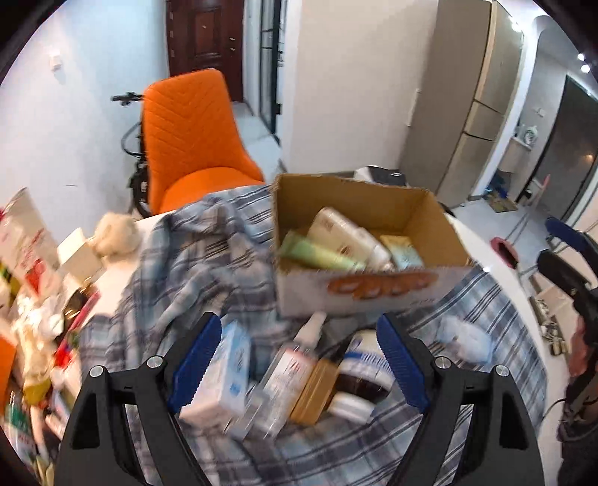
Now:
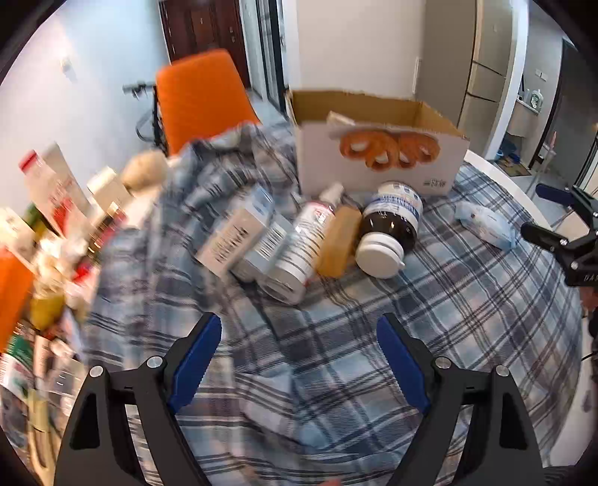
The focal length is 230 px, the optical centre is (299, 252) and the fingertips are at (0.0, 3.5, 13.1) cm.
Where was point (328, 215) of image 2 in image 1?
[305, 369]
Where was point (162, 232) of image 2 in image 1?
[137, 341]
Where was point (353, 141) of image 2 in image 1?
[343, 282]
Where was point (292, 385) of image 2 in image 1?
out of view
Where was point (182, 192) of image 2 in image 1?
[153, 286]
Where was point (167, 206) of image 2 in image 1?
[139, 308]
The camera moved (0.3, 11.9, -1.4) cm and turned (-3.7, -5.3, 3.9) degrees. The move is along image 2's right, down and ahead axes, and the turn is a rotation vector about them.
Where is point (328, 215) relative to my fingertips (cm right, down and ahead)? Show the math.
Match in image 1: (305, 369)
Lens distortion: too large to triangulate
Depth by eye: about 19.9 cm
Right of the camera = (x - centre x) * depth / focal length = (328 - 299) * 19.9 / 230 = 2.5 cm
Down from the camera = (y - centre y) * depth / focal length = (215 - 252) * 19.9 / 230 = -3.2 cm
From the fingertips = (right, down, depth) - fingertips = (2.5, -3.2, 19.9) - (0.0, 3.5, 13.1) = (2.5, -6.7, 6.8) cm
Between the fingers? no
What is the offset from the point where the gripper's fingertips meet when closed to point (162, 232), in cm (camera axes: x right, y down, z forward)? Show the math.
Match in image 1: (137, 341)
Lens distortion: too large to triangulate
Depth by eye: about 22.5 cm
Right of the camera: about -15.4 cm
Down from the camera: about -2.2 cm
From the fingertips = (right, down, depth) - fingertips = (-15.4, -2.2, 22.5) - (0.0, 3.5, 13.1) = (-15.4, -5.7, 9.4) cm
Between the fingers? no
